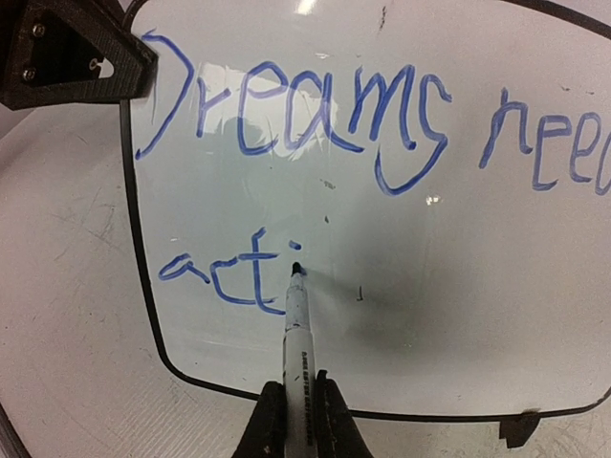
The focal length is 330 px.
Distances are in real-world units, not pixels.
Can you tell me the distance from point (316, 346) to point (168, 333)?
81mm

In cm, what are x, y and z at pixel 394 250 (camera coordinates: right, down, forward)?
(3.4, 0.8, 12.4)

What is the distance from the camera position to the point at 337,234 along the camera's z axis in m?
0.125

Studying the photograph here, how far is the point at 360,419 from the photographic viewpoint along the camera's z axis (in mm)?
184

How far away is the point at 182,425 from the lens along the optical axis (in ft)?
0.591

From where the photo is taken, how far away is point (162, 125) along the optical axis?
120mm

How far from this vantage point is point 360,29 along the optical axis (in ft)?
0.314

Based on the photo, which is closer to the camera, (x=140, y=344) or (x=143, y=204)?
(x=143, y=204)

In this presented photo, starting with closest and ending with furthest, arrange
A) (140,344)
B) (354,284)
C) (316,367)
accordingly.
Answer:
(354,284) < (316,367) < (140,344)

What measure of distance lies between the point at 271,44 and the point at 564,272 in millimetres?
151

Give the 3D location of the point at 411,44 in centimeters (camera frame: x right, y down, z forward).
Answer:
(3.6, -6.1, 9.5)

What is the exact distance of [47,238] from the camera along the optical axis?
26.2 cm

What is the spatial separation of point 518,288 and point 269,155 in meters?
0.117

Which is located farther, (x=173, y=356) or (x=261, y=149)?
(x=173, y=356)

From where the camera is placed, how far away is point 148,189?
132 mm

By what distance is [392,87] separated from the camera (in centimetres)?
10.2

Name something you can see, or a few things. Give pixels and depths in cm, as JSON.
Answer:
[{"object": "white marker", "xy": [296, 329], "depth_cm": 10.6}, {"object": "whiteboard", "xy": [429, 258], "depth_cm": 12.3}]

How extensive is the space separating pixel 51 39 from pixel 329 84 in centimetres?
13.1
